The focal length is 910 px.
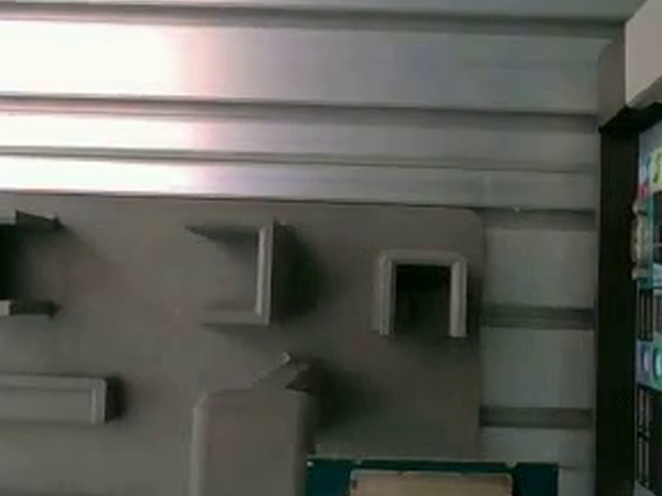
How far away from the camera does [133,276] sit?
0.365 metres

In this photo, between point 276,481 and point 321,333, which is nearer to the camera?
point 276,481

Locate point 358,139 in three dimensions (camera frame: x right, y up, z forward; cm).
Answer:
(1.1, 4.4, 36.8)

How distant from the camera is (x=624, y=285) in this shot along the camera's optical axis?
339mm

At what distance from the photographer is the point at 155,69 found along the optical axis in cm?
37.5

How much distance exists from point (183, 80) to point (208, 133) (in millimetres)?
24

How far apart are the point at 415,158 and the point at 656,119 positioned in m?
0.096

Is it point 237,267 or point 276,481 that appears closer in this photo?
point 276,481

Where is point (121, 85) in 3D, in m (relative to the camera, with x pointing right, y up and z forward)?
(-0.086, 0.067, 0.376)

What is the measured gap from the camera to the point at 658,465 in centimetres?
30.7

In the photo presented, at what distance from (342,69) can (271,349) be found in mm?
117

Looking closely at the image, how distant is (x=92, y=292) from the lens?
366mm

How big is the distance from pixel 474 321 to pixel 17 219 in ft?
0.580

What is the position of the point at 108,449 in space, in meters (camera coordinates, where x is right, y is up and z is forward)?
(-0.087, -0.079, 0.361)

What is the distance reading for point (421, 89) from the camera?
1.206ft

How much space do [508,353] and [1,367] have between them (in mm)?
202

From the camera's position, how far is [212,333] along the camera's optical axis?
0.361 meters

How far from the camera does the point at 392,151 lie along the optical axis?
36.7 centimetres

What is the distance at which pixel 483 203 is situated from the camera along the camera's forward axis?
364 millimetres

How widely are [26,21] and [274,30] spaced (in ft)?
0.341
